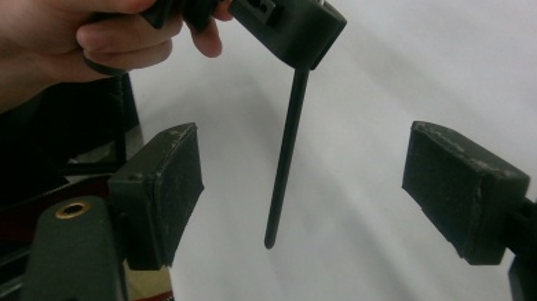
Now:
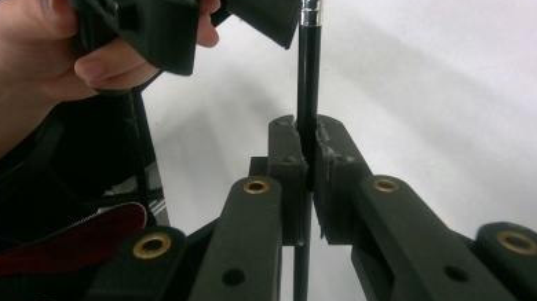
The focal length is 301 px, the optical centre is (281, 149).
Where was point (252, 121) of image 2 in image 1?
[245, 107]
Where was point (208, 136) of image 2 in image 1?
[198, 118]
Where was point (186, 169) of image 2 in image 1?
hidden
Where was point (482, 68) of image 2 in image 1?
[469, 80]
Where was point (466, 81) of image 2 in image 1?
[453, 91]
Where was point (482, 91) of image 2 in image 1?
[468, 102]
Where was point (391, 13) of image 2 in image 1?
[389, 15]
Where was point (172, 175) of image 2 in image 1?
hidden
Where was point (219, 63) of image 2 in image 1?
hidden
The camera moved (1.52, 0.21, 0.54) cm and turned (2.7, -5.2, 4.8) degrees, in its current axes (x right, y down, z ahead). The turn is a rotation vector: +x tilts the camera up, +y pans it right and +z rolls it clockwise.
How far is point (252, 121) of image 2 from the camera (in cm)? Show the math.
Match in image 1: (245, 107)
Lens distortion: small
Without the rotation = (245, 107) rotated by (-2.7, 5.2, -4.8) degrees = (270, 124)
Shift in x = 270 - 252 = 18 px
Pixels from centre = 270 - 281 = -11 px
Depth = (focal length * move right - pixels from centre * move ahead) / shift = (301 * 1.52 - (-11) * 0.54) / 18 = (457.52 - (-5.94)) / 18 = 463.46 / 18 = 25.7 cm
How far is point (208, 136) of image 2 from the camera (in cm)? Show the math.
Match in image 1: (198, 118)
Lens distortion: small
Without the rotation = (198, 118) rotated by (-2.7, 5.2, -4.8) degrees = (225, 139)
Shift in x = 225 - 208 = 17 px
Pixels from centre = 225 - 281 = -56 px
Depth = (focal length * move right - pixels from centre * move ahead) / shift = (301 * 1.52 - (-56) * 0.54) / 17 = (457.52 - (-30.24)) / 17 = 487.76 / 17 = 28.7 cm
